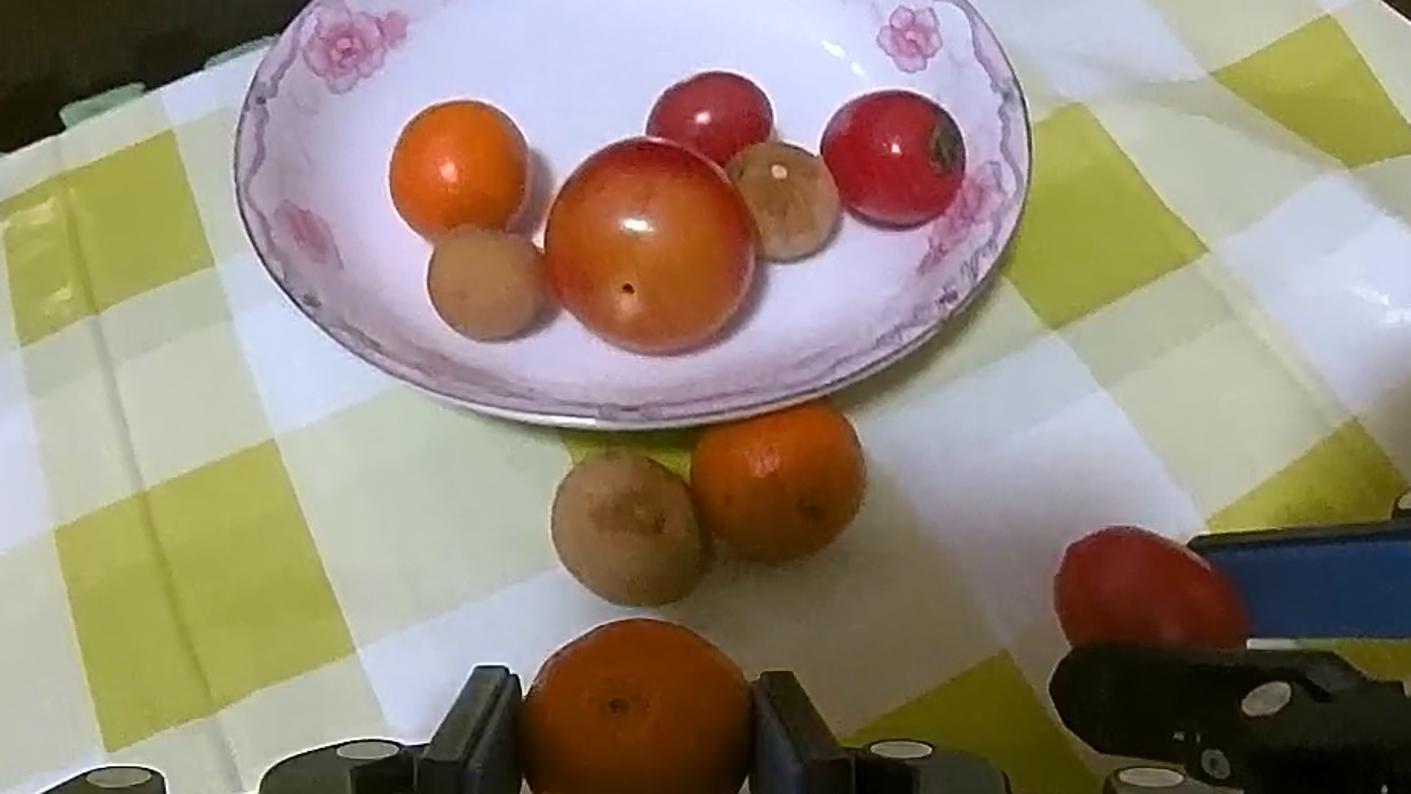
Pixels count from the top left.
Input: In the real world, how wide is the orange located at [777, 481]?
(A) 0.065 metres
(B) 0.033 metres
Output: B
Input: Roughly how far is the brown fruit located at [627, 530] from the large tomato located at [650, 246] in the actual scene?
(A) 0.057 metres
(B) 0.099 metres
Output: A
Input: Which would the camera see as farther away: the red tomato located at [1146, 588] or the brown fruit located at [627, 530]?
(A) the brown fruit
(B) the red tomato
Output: A
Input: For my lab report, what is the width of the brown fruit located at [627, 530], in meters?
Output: 0.032 metres
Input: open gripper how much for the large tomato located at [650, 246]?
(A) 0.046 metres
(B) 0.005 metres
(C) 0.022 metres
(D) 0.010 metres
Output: A
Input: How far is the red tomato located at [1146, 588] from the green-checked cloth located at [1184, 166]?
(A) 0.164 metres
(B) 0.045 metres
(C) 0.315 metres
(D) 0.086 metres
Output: A
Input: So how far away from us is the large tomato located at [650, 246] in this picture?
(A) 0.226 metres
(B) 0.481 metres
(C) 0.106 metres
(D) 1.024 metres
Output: A
